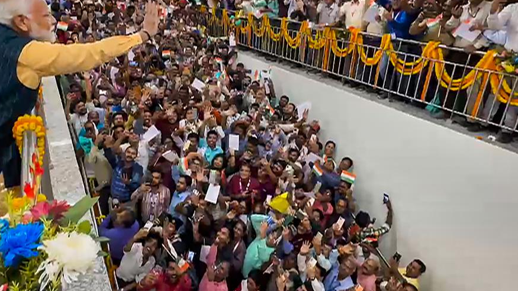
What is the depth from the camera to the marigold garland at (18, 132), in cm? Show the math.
Opposite edges: (41, 117), (41, 164)
Physical span across the view ≈ 16.0 cm
Span in pixels = 164 − 117 = 47 px
Focal length ≈ 400 px
Depth = focal length × physical span / span in pixels = 400 × 16.0 / 47 = 136.2 cm
